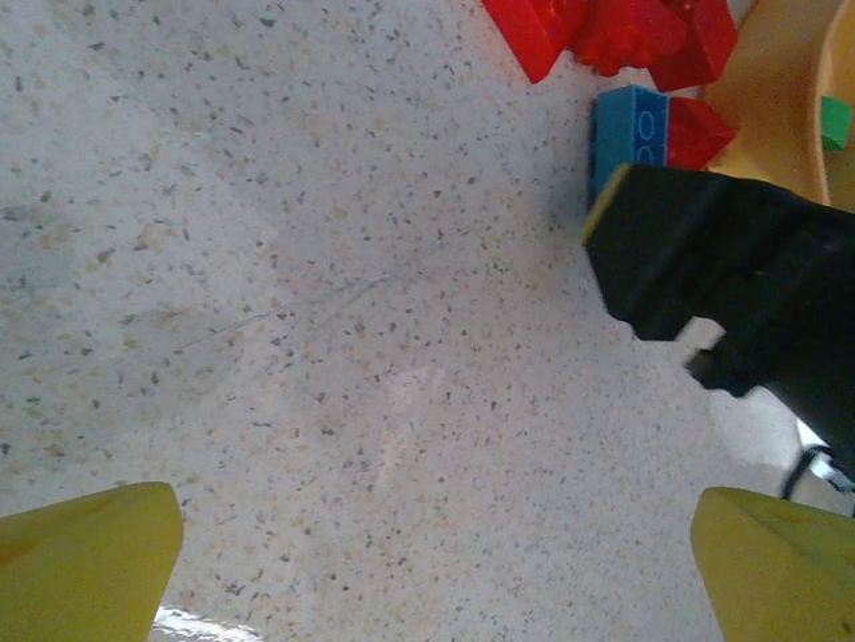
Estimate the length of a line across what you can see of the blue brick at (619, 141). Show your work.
Physical size ≈ 3.5 cm
Edges: (593, 141), (665, 142)
Apparent size = √((665 − 593)² + (142 − 141)²) = 72 px
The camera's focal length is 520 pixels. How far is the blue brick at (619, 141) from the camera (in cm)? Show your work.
Distance = focal length × physical size / apparent size = 520 × 3.5 / 72 = 25.3 cm
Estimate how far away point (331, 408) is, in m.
0.180
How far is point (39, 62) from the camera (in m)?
0.121
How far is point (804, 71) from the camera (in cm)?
26.2
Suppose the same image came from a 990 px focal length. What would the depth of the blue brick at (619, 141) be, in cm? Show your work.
Distance = focal length × physical size / apparent size = 990 × 3.5 / 72 = 48.1 cm
